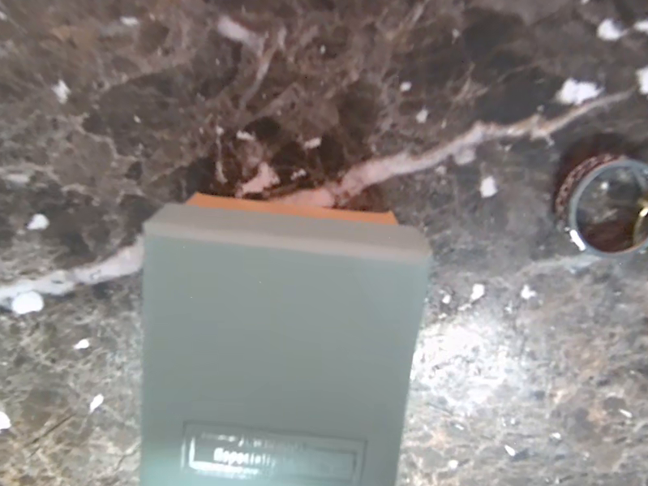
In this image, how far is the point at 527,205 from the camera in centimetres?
13.3

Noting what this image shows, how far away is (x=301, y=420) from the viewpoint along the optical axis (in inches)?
4.02

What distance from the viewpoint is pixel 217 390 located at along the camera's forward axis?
10.0 centimetres

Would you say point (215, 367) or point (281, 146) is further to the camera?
point (281, 146)

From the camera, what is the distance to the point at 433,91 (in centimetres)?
12.5

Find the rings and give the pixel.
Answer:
[614,206]

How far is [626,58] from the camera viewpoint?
0.124m

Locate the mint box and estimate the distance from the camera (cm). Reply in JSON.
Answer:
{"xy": [281, 368], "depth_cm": 10.0}

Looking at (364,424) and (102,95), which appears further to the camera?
(102,95)

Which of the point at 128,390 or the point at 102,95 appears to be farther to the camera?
the point at 128,390

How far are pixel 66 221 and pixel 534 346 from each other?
0.121m

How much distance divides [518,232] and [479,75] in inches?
1.43

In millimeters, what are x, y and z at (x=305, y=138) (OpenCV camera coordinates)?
(-5, -23, 127)

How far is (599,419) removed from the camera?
15.1cm

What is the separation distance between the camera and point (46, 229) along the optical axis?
132 mm

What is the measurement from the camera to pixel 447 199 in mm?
132

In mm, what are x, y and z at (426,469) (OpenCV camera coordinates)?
(27, 56, 155)

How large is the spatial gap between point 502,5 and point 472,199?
0.135 feet

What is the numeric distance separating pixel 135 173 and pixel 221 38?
0.037m
